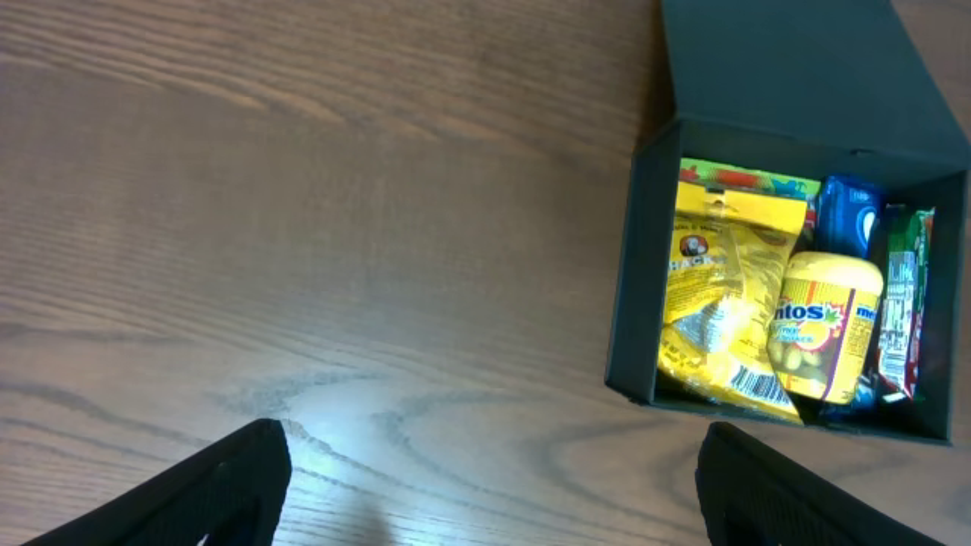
To centre the yellow snack packet at (736, 226) in a zoomed-in view, which direction should the view window pan, left or right?
=> Right.
After a quarter turn to the left, which edge would the box at (810, 100) be closer to, the top or bottom?
=> Top.
If you stood in front of the camera looking at it, would the yellow snack packet at (736, 226) be on your right?
=> No.
